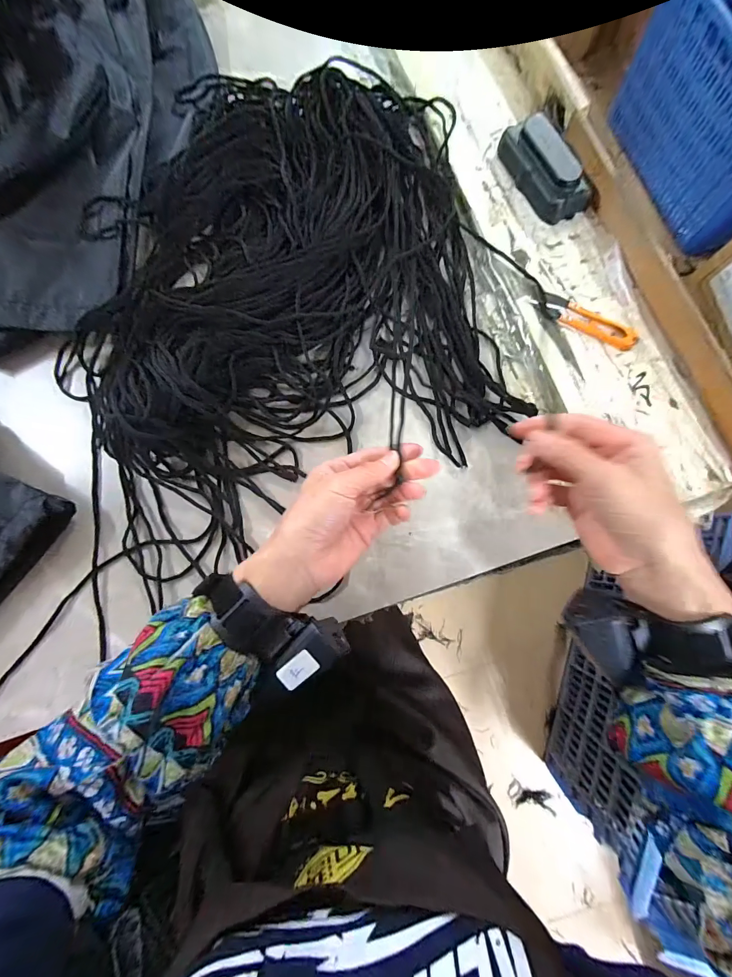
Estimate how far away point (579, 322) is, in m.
0.33
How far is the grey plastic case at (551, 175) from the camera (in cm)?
35.2
